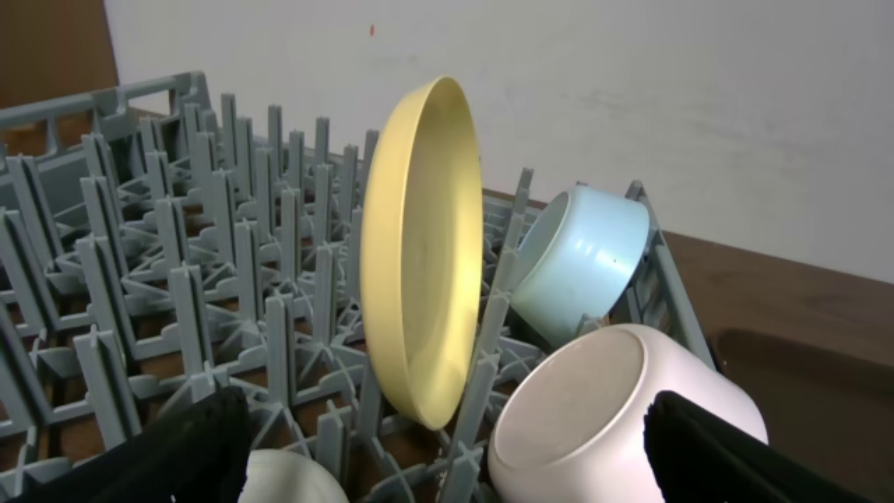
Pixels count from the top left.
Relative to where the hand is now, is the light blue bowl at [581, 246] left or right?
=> right
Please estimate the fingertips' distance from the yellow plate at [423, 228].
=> around 0.184 metres
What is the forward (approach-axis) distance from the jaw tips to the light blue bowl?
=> around 0.182 metres
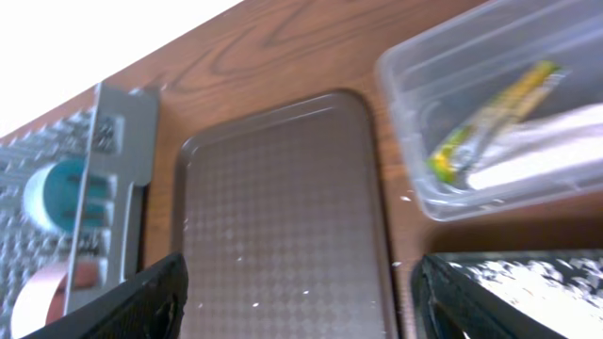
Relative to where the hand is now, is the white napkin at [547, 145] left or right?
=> right
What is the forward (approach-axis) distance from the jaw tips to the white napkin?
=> around 0.158 metres
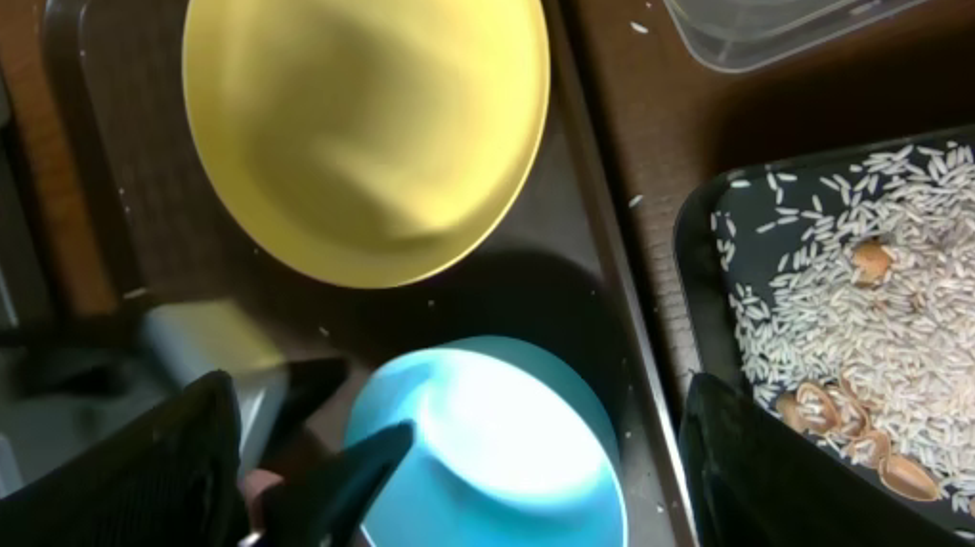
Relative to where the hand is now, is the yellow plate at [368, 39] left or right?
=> left
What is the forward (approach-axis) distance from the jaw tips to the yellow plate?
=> around 0.209 metres
